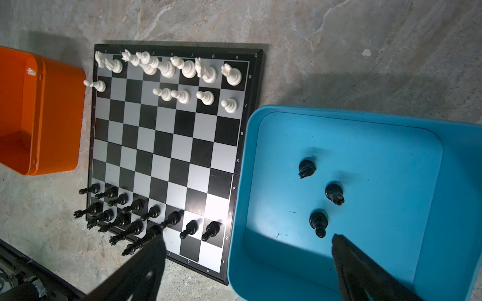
- Which way should the wrist camera pan, left or right, to push the white pawn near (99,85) out of the image soonest?
a. right b. left
- a. right
- Would a gripper entering from the left border of the photo reach the white pawn sooner than one entering from the right border?
a. no b. yes
- b. yes
- Suppose a fan blew on the blue tray near (405,164) from the side that faces away from the centre of the picture. Which way would it get pushed, left or right?
a. left b. right
- a. left
